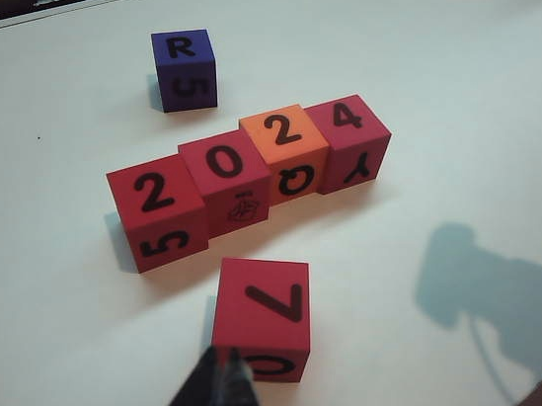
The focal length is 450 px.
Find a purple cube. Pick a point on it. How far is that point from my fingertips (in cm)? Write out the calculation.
Where the fingertips would meet: pixel (221, 365), depth ≈ 9.5 cm
Purple cube: pixel (185, 68), depth ≈ 38.1 cm
Ahead = object depth − fingertip depth = 38.1 − 9.5 = 28.6 cm
Right of the fingertips ≈ -5.9 cm
Down from the fingertips ≈ -13.7 cm
Straight-line distance = √(ahead² + right² + down²) = √(28.6² + (-5.9)² + (-13.7)²) = 32.3 cm
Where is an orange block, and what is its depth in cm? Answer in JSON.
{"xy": [283, 150], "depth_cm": 31.4}
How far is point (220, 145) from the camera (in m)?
0.32
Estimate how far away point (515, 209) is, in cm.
35.4
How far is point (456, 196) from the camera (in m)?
0.36
